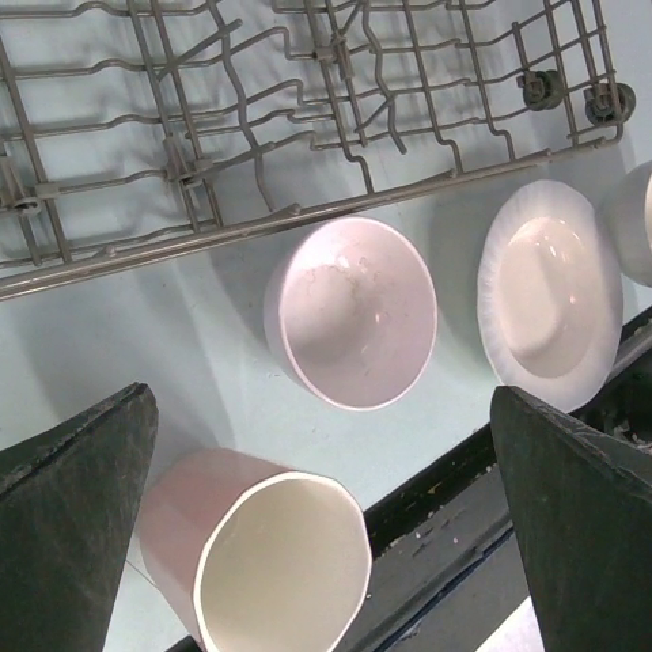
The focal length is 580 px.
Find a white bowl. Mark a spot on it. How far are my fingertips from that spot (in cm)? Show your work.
Where the fingertips would meet: at (318, 398), depth ≈ 14.9 cm
White bowl: at (349, 299), depth ≈ 38.2 cm
Forward = object depth − fingertip depth = 38.2 − 14.9 = 23.3 cm
Right of the fingertips ≈ 1.7 cm
Down from the fingertips ≈ -3.7 cm
Straight-line distance = √(forward² + right² + down²) = √(23.3² + 1.7² + (-3.7)²) = 23.7 cm
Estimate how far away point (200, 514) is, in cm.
23.5
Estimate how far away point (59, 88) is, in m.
0.294
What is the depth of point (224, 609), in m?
0.265
